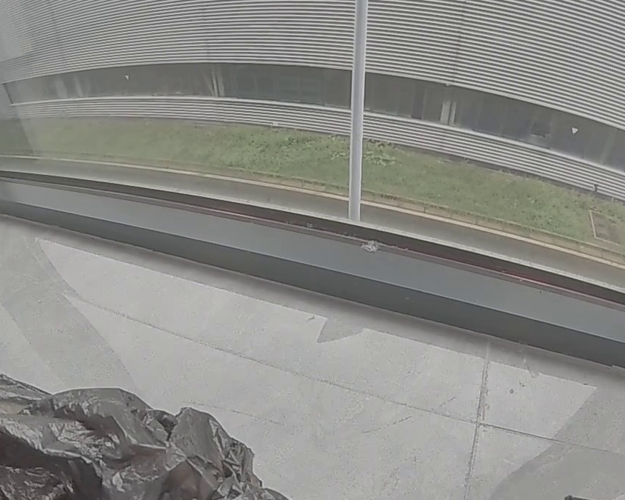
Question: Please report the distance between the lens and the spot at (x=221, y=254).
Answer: approximately 53.5 centimeters

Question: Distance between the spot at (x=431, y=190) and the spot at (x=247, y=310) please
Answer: approximately 27.2 centimeters

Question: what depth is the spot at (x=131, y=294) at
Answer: approximately 53.0 centimeters

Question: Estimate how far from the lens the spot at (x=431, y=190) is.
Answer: approximately 45.1 centimeters

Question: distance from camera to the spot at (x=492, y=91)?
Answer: approximately 35.9 centimeters

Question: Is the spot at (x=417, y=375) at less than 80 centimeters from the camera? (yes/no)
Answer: yes

